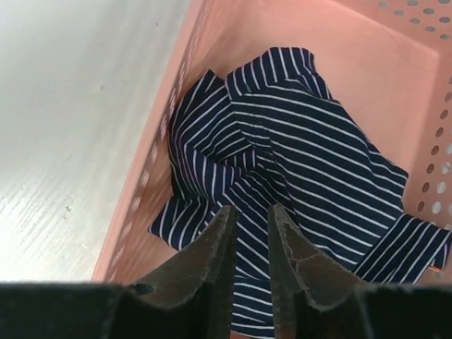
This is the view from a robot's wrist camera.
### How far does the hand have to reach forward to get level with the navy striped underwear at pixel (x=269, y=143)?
8.1 centimetres

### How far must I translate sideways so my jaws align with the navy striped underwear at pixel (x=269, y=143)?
1.0 centimetres to the right

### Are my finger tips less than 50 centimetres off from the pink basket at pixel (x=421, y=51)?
yes

